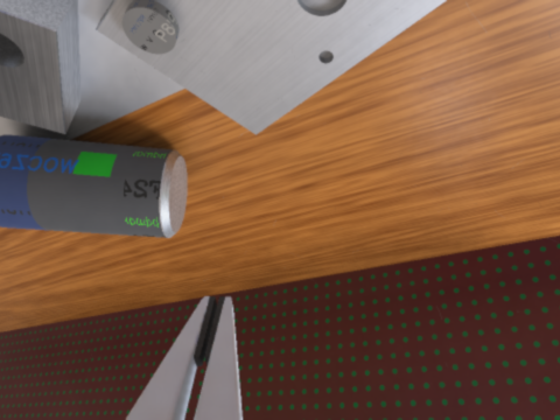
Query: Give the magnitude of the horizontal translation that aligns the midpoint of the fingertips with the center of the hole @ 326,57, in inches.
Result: 1.7 inches
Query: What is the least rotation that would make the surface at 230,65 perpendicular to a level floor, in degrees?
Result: 90°
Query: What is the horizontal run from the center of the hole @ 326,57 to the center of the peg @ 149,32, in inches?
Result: 3.6 inches
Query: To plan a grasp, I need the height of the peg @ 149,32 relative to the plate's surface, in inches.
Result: 0.3 inches
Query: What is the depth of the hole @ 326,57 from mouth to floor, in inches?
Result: 0.2 inches
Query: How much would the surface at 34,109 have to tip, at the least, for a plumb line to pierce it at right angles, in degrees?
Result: 0°
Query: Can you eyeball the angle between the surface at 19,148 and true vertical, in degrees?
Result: 11°
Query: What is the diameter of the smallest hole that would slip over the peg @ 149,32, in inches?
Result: 1.0 inches
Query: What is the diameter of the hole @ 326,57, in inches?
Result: 0.3 inches
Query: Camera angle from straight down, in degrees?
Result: 59°
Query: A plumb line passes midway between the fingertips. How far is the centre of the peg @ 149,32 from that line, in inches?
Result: 2.1 inches
